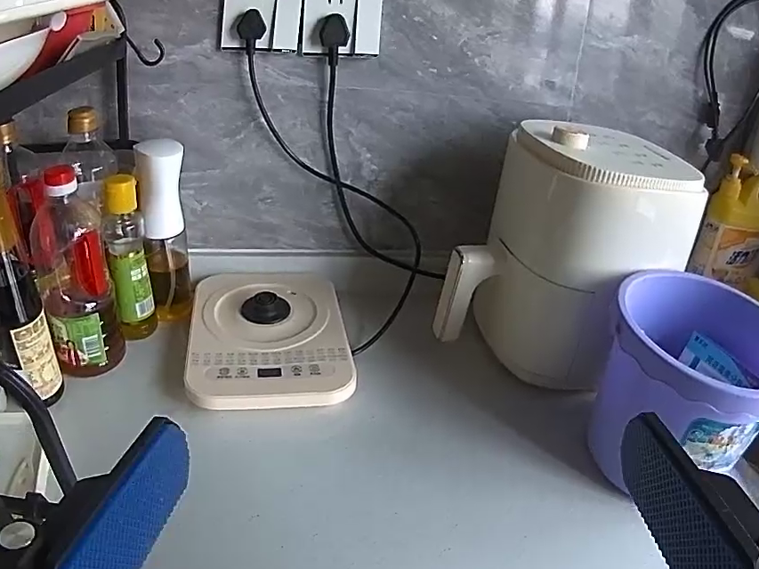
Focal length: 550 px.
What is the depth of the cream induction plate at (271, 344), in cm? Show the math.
True size ≈ 17.2 cm
Opposite edges: (188, 343), (348, 339)
Size in pixels = sqrt((348 - 188)^2 + (343 - 339)^2) = 160 px
Distance from the camera = focal length * true size / size in pixels = 550 * 17.2 / 160 = 59.1 cm
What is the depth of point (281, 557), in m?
0.37
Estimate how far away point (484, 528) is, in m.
0.42
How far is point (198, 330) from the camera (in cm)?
56.1
